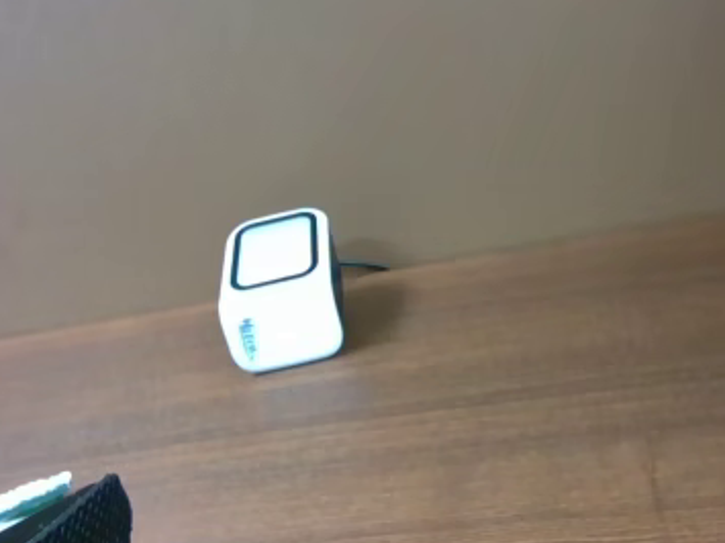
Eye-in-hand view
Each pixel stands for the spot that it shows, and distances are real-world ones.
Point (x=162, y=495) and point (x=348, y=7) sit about 39 centimeters from each other.
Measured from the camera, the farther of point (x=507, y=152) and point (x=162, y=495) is point (x=507, y=152).
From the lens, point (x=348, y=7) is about 55 centimeters away.
